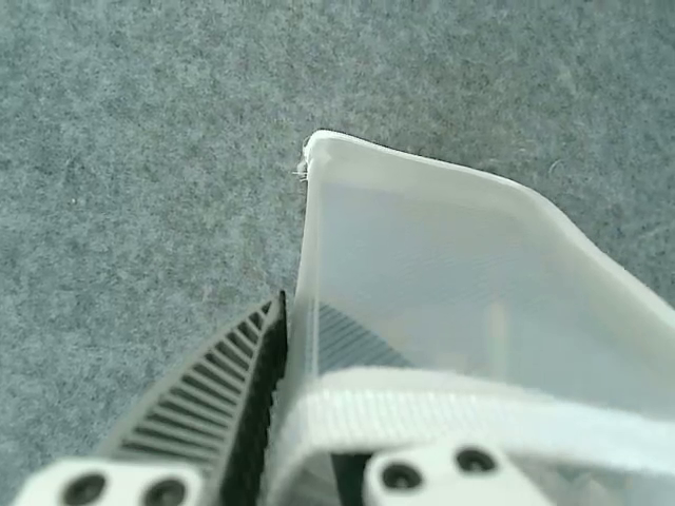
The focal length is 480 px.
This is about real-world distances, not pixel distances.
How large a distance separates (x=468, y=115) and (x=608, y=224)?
13.1cm

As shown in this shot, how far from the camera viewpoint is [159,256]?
24.6cm

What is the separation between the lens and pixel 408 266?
25.2 centimetres

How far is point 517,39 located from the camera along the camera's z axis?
0.321 metres

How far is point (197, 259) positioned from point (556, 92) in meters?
0.264

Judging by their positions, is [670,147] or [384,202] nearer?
[384,202]

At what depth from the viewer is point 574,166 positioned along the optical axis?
332mm

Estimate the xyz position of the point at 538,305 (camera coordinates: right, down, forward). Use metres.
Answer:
(0.115, 0.028, 0.271)

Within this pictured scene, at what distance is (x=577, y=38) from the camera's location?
337 millimetres

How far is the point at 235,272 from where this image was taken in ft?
0.842

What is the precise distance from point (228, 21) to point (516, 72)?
189 millimetres

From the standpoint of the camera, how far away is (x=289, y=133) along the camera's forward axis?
270 mm

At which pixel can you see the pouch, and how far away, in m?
(454, 274), 0.260 m

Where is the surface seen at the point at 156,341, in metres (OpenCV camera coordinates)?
(-0.092, 0.044, 0.244)

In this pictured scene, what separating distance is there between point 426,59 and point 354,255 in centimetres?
14.3

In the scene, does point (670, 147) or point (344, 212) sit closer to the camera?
point (344, 212)

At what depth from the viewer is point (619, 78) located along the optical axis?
0.346 metres
